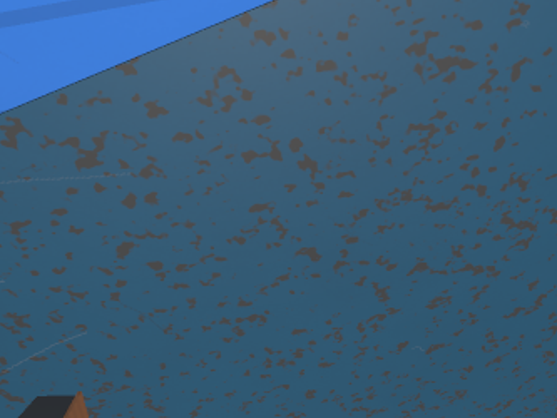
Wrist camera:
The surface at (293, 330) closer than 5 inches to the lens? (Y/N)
N.
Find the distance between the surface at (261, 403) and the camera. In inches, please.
Approximately 7.6 inches.
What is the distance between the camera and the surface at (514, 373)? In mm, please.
Approximately 198 millimeters.
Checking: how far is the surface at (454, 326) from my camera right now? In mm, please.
Approximately 176 millimeters.
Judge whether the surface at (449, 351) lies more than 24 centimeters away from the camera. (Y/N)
N.
